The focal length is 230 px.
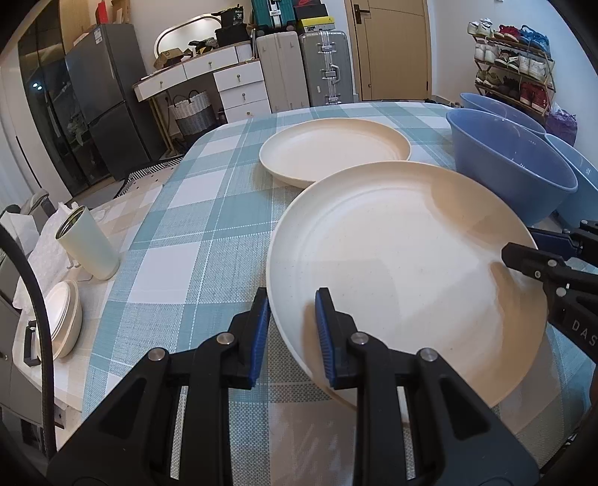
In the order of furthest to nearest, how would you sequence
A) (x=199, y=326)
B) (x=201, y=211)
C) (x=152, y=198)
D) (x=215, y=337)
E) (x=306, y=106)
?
1. (x=306, y=106)
2. (x=152, y=198)
3. (x=201, y=211)
4. (x=199, y=326)
5. (x=215, y=337)

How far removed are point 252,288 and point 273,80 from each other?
2.177 meters

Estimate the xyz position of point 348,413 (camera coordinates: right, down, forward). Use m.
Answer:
(0.040, 0.128, 0.117)

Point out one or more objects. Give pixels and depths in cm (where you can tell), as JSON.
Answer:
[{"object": "checked table", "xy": [194, 232], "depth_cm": 28.6}, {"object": "cup", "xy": [90, 247]}]

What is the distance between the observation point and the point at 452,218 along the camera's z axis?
0.649ft

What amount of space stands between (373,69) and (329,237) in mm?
3097

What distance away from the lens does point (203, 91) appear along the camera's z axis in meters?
1.934

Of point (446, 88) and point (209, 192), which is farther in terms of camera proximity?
point (446, 88)

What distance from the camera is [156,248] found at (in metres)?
0.275

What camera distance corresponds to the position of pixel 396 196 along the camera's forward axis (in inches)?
8.92

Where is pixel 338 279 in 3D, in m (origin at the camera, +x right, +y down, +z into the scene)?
(0.038, 0.038, 0.176)

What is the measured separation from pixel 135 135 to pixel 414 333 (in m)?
2.729

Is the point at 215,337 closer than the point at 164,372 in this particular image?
No

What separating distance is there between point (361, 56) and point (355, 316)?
3.106 metres

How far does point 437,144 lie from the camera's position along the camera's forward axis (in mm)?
364

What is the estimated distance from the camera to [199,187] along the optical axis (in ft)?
1.217

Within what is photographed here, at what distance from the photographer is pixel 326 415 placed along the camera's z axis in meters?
0.119

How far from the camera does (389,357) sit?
0.066 m
